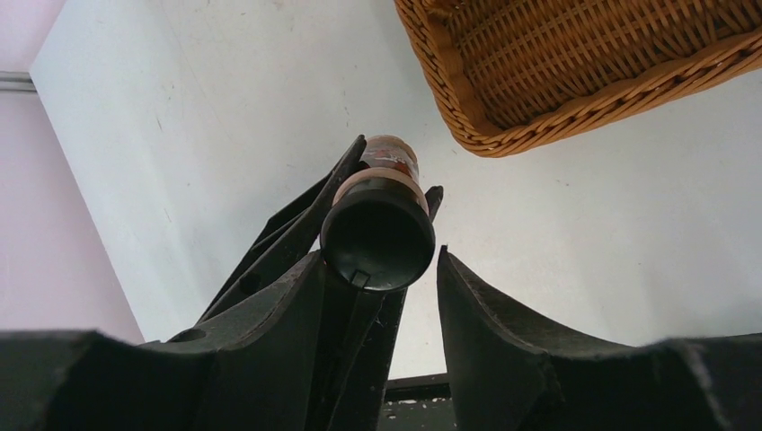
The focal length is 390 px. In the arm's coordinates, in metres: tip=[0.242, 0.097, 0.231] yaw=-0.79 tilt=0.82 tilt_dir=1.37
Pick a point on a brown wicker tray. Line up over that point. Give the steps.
Brown wicker tray: pixel (544, 67)
Where the gripper would land: (379, 259)
Error right in the picture ≈ 0.019 m
Error up in the picture ≈ 0.093 m
Picture right, in the arm's axes = (cos(yaw), sin(yaw)) = (cos(-0.79), sin(-0.79)) = (0.704, -0.710)
Picture up, in the arm's axes = (-sin(yaw), cos(yaw)) = (0.710, 0.704)
Move = error right × picture right + error up × picture up = 0.019 × (0.704, -0.710) + 0.093 × (0.710, 0.704) = (0.079, 0.052) m
Goal = tip + move = (0.242, 0.097) + (0.079, 0.052) = (0.321, 0.149) m
Distance to move = √(0.079² + 0.052²) = 0.095 m
Lined up to begin with (within 0.02 m)? 0.095 ≥ 0.02, so no
